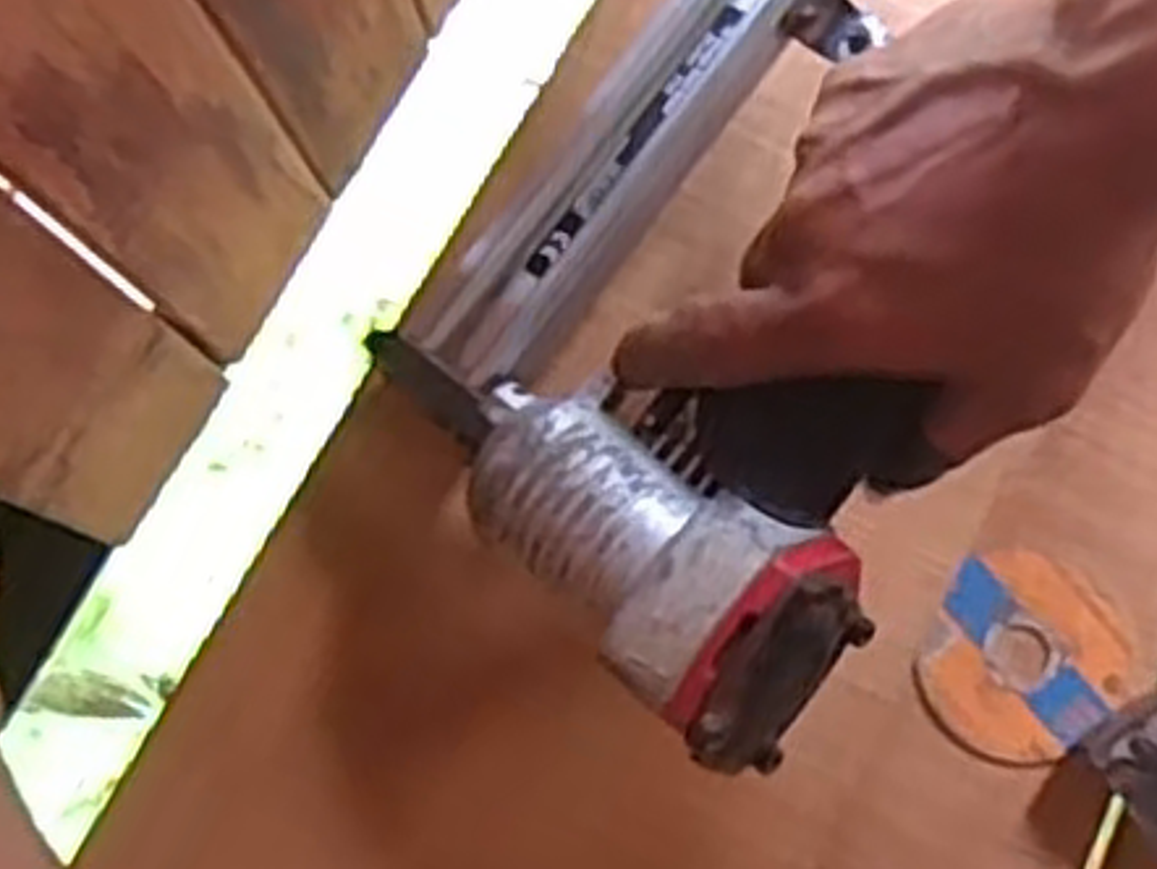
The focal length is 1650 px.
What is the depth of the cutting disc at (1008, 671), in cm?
50.1
